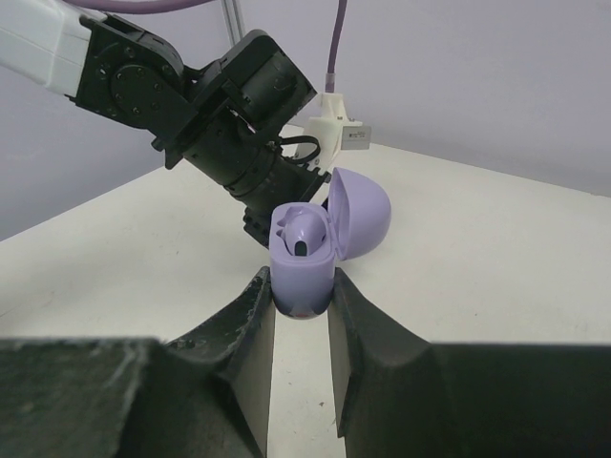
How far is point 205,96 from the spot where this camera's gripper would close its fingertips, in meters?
0.187

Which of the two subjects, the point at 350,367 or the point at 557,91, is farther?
the point at 557,91

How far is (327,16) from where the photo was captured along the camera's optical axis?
27.02 inches

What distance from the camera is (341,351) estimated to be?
3.97 inches

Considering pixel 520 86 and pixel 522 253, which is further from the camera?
pixel 520 86

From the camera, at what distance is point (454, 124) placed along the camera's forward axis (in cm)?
62.6

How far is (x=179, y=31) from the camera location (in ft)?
2.538

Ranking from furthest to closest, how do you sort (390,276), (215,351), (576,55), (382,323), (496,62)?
(496,62)
(576,55)
(390,276)
(382,323)
(215,351)

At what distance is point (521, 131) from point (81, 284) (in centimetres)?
66.7

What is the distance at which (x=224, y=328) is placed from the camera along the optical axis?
0.087 m

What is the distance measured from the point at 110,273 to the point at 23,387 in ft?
1.731

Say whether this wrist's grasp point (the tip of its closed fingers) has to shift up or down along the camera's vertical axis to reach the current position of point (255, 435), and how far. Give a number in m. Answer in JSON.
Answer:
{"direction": "down", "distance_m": 0.029}

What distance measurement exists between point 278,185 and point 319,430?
0.210 meters

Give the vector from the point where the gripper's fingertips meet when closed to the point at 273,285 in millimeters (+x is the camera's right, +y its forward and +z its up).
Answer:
(-9, -33, 1)

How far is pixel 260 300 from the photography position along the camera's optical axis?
10.8 centimetres

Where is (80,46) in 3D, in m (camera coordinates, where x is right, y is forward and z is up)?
(-0.146, 0.236, 0.119)

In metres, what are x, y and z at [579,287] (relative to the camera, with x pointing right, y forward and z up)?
(0.285, 0.383, -0.059)

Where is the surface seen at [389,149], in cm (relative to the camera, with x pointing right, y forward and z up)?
(15.5, 70.4, 15.6)

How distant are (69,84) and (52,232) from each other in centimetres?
45.6

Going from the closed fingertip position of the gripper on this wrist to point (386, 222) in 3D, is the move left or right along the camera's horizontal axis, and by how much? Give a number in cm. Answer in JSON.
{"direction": "right", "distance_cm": 2.5}

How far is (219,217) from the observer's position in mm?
582

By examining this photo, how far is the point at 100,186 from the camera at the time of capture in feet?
2.539

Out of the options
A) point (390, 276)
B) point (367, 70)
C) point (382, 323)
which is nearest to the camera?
point (382, 323)

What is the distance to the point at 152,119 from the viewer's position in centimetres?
26.9

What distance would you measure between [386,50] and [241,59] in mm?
456

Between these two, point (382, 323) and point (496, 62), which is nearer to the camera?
point (382, 323)

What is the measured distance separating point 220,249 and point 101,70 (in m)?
0.299
